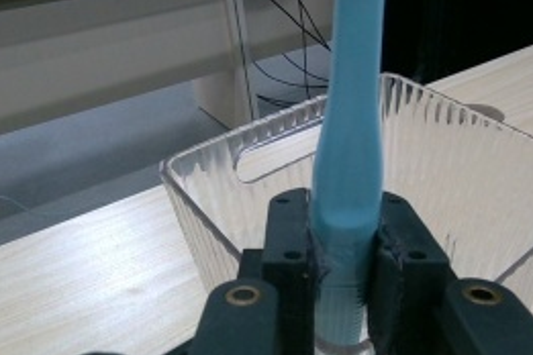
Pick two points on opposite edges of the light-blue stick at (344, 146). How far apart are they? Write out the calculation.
Physical size ≈ 1.1 cm
Opposite edges: (318, 146), (380, 148)
Apparent size = √((380 − 318)² + (148 − 146)²) = 62 px
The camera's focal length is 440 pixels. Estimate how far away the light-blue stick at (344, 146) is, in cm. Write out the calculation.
Depth = focal length × physical size ÷ apparent size = 440 × 1.1 ÷ 62 = 7.8 cm
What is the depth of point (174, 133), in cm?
202.3
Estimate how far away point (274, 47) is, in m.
1.65
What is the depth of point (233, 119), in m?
1.86
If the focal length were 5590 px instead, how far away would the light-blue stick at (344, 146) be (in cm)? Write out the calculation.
Depth = focal length × physical size ÷ apparent size = 5590 × 1.1 ÷ 62 = 99.2 cm
